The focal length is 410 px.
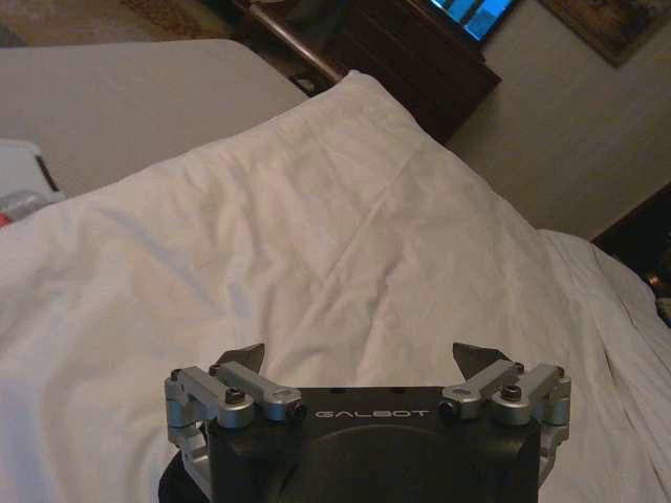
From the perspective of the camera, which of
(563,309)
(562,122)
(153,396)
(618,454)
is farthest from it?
(562,122)

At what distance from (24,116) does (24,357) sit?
589mm

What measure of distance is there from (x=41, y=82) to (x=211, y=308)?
0.686 meters

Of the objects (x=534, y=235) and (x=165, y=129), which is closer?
(x=165, y=129)

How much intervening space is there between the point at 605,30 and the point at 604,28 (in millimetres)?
16

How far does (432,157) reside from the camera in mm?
1378

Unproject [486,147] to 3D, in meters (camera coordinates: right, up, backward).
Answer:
(1.235, 0.903, -3.375)

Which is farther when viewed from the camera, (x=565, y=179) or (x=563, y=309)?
(x=565, y=179)

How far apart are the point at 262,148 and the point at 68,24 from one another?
5.586 feet

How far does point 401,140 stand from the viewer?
1.278m

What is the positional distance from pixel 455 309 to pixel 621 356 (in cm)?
60.2

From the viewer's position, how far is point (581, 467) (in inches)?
27.43

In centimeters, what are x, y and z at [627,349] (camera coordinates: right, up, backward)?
(76.1, -24.1, -107.0)

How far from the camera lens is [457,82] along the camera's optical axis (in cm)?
279.2

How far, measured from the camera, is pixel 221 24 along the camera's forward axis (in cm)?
290.8

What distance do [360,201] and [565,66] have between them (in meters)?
2.973

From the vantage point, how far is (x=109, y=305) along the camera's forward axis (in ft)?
1.322

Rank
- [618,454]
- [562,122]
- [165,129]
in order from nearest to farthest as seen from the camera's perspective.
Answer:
[618,454] < [165,129] < [562,122]

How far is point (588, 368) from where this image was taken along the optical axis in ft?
3.256

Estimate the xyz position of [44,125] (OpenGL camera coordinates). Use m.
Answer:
(-0.524, 0.238, -0.737)

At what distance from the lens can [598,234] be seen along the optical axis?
3444mm

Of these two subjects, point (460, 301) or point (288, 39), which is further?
point (288, 39)

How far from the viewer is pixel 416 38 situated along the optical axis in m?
2.744
